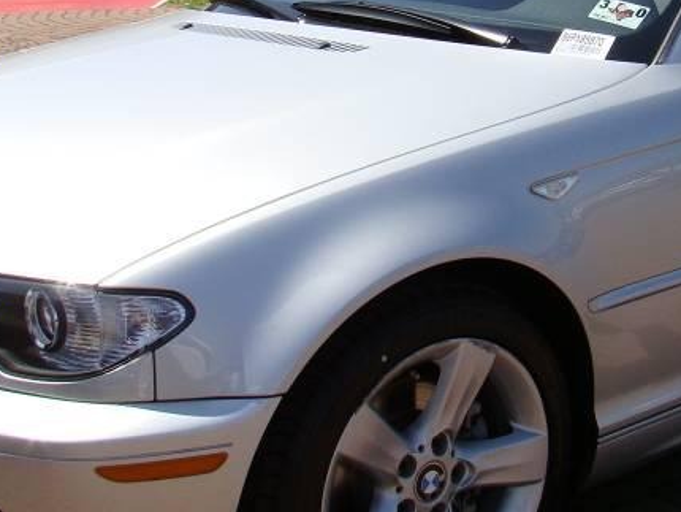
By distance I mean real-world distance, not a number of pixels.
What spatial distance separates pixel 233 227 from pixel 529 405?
77cm

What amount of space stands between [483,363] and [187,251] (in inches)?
25.9

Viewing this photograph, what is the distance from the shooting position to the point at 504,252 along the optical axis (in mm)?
2659

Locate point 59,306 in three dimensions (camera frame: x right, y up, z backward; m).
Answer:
(-0.47, -0.08, -2.43)

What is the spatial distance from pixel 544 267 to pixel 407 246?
35 cm

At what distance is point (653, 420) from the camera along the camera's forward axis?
3072mm

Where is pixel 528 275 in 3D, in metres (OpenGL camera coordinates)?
(0.37, -0.04, -2.77)

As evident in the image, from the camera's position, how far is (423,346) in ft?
8.55

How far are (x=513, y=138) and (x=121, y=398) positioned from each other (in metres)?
0.91

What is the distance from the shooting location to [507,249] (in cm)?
266

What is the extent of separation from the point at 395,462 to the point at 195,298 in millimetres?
542

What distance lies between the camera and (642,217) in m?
2.89

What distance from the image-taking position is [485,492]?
295cm

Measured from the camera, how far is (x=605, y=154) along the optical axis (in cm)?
284

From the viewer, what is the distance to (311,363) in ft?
8.17

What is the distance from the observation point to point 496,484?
2.86 meters

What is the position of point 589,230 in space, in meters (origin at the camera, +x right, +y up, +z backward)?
(0.51, 0.05, -2.81)

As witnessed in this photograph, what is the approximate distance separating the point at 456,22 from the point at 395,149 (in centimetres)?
77
